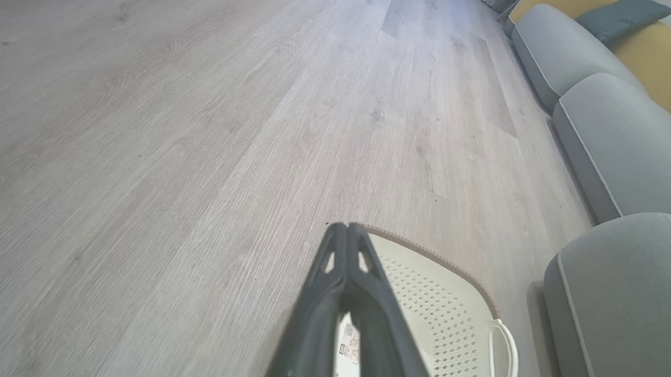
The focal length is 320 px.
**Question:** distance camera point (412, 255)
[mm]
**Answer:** 512 millimeters

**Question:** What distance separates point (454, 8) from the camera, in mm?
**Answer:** 2455 millimeters

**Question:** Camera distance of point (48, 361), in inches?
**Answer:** 15 inches

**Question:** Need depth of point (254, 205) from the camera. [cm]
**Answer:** 63 centimeters

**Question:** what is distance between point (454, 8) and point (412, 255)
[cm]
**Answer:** 263 centimeters

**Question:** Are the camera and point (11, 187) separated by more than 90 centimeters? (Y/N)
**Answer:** N

